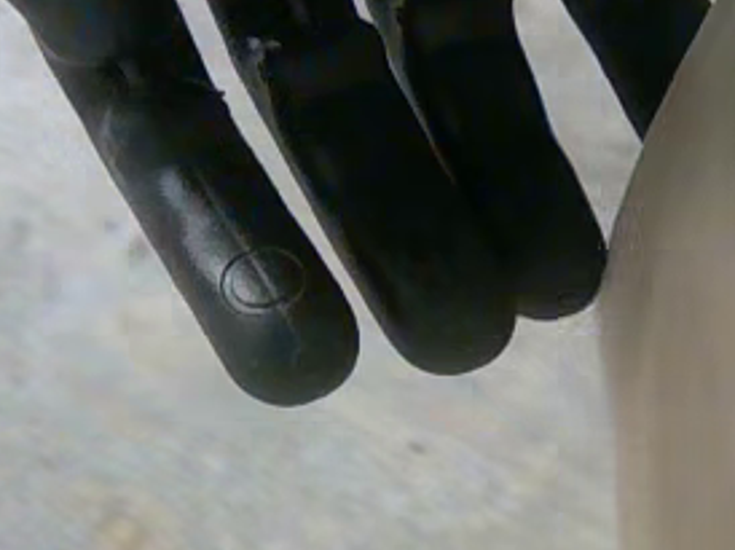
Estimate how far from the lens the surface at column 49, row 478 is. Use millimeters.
Roughly 531 millimeters.
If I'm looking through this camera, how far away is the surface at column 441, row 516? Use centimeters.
About 49.8 centimeters.
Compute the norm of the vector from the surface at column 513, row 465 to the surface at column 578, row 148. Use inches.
roughly 6.5 inches
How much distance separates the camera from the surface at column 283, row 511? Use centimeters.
Close to 51.0 centimeters.
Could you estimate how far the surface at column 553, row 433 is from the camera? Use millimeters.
I'd say 501 millimeters.
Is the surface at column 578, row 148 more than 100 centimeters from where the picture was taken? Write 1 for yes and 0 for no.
0
